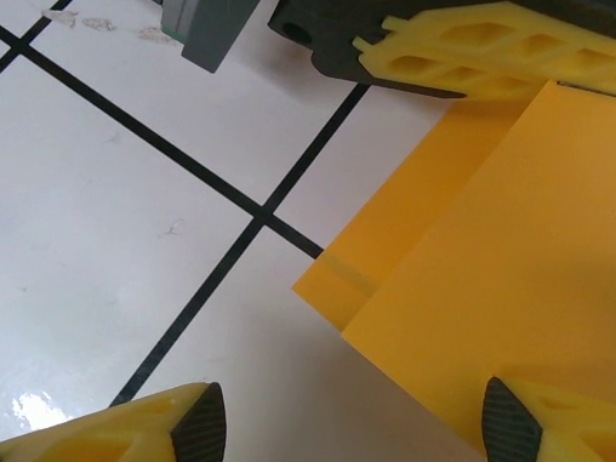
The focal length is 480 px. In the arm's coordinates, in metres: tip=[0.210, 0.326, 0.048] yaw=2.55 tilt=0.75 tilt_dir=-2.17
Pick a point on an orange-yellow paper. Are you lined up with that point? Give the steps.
Orange-yellow paper: pixel (488, 285)
Spot straight below the gripper: (352, 396)
Gap right in the picture ≈ 0.028 m
Gap up in the picture ≈ 0.024 m
Picture right, in the arm's axes = (cos(yaw), sin(yaw)) = (cos(2.55), sin(2.55)) = (-0.830, 0.558)
Picture up, in the arm's axes = (-sin(yaw), cos(yaw)) = (-0.558, -0.830)
Move = gap right × picture right + gap up × picture up = 0.028 × (-0.830, 0.558) + 0.024 × (-0.558, -0.830) = (-0.037, -0.004) m
Target = tip + move = (0.210, 0.326) + (-0.037, -0.004) = (0.173, 0.322) m
Distance to move = √((-0.037)² + (-0.004)²) = 0.037 m
Lined up (within 0.02 m)? 0.037 ≥ 0.02, so no
